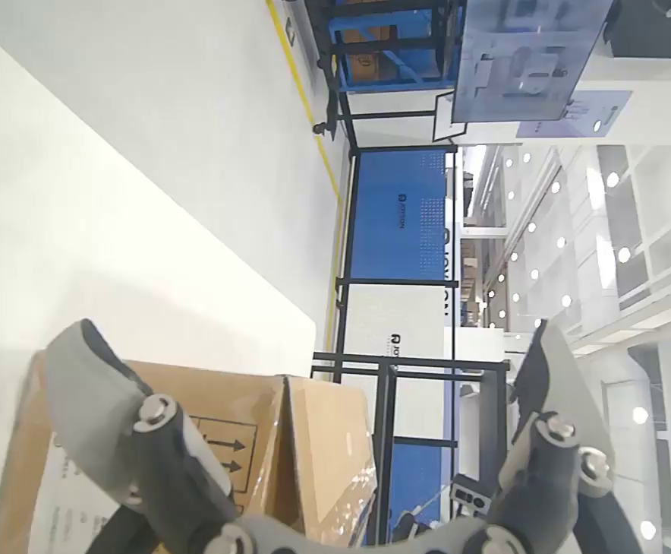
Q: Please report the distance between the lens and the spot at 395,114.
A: ~336 centimeters
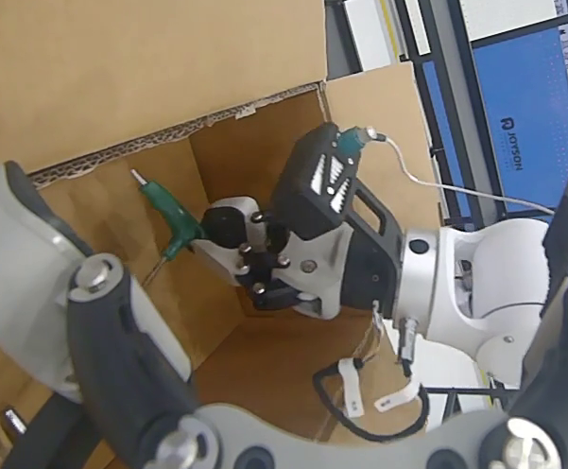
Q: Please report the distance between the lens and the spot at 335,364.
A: ~39 centimeters
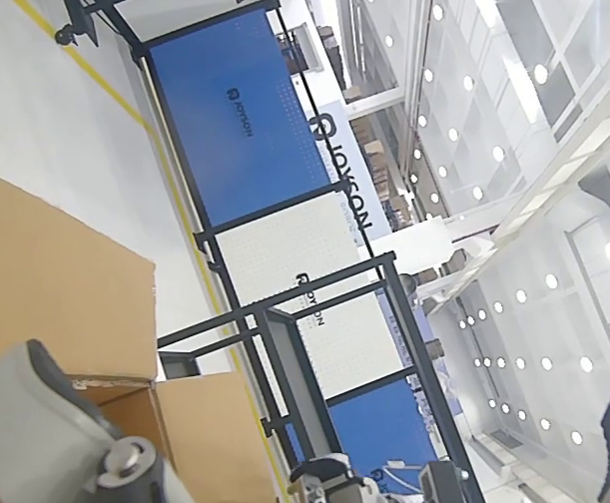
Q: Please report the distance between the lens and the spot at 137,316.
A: ~46 centimeters
